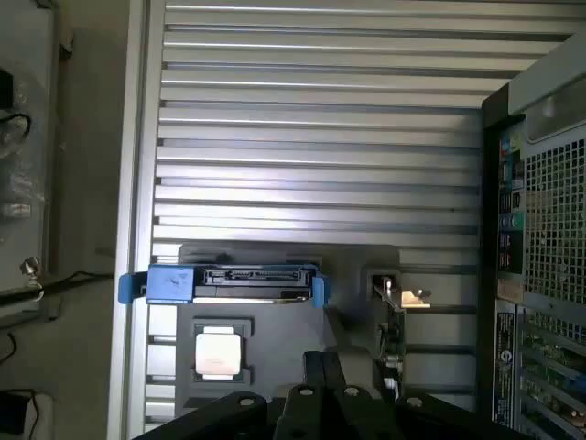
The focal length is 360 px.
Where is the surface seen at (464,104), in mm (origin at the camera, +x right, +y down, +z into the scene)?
(175, -122, 363)

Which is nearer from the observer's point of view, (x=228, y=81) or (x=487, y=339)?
(x=487, y=339)

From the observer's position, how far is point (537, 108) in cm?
29.1

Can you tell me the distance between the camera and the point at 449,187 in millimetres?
360

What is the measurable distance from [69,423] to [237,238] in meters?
1.29

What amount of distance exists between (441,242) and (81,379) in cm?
132.1

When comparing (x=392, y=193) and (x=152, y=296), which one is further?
(x=392, y=193)

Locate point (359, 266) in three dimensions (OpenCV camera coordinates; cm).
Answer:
(6.6, 4.1, 35.3)

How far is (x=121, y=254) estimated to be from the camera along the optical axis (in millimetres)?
365

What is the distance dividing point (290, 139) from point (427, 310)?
219 millimetres

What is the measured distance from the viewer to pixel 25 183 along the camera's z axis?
1.08 m

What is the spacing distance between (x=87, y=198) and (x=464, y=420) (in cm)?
138.5

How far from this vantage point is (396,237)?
0.36m

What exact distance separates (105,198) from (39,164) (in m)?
0.22

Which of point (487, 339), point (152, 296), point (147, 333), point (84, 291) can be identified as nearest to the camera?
point (152, 296)

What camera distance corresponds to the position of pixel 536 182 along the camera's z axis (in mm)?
285

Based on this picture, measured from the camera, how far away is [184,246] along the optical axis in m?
0.36

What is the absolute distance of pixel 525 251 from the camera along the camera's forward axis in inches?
11.67

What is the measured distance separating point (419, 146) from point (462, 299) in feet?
0.52

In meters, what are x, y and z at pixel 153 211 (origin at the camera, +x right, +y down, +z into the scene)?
(-0.142, -0.013, 0.369)

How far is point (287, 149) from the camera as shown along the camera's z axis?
14.45 inches

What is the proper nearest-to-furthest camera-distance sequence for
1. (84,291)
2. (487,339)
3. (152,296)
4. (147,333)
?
(152,296)
(487,339)
(147,333)
(84,291)

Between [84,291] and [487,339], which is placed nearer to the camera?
[487,339]
